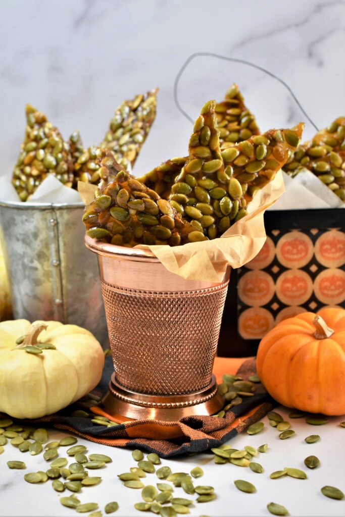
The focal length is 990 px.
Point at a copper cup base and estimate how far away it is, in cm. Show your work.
Location: (161, 403)
Endpoints: (103, 403), (223, 402)
Size in the image = √((223 - 103)² + (403 - 402)²) = 120 px
Physical size ≈ 7.3 cm
Depth = focal length · physical size / size in the image = 990 · 7.3 / 120 = 60.2 cm
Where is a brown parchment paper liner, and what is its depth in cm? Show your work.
Location: (219, 248)
Endpoints: (135, 246), (264, 231)
Size in the image = √((264 - 135)² + (246 - 231)²) = 130 px
Physical size ≈ 7.4 cm
Depth = focal length · physical size / size in the image = 990 · 7.4 / 130 = 56.4 cm
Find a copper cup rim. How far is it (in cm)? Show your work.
Location: (119, 251)
Endpoints: (85, 243), (159, 260)
Size in the image = √((159 - 85)² + (260 - 243)²) = 76 px
Physical size ≈ 4.4 cm
Depth = focal length · physical size / size in the image = 990 · 4.4 / 76 = 57.3 cm
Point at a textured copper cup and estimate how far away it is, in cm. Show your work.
Location: (158, 336)
Endpoints: (135, 249), (180, 416)
Size in the image = √((180 - 135)² + (416 - 249)²) = 173 px
Physical size ≈ 10.4 cm
Depth = focal length · physical size / size in the image = 990 · 10.4 / 173 = 59.5 cm
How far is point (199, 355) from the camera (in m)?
0.601
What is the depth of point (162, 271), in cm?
57.3
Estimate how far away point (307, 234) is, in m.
0.686
